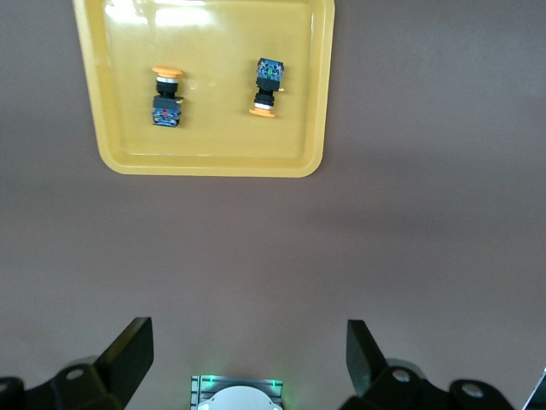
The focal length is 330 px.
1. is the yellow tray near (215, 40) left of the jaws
Yes
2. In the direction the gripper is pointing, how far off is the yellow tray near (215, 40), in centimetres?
33.1cm
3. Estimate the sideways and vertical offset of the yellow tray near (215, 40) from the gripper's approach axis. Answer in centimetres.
Left 7.0cm; up 25.7cm
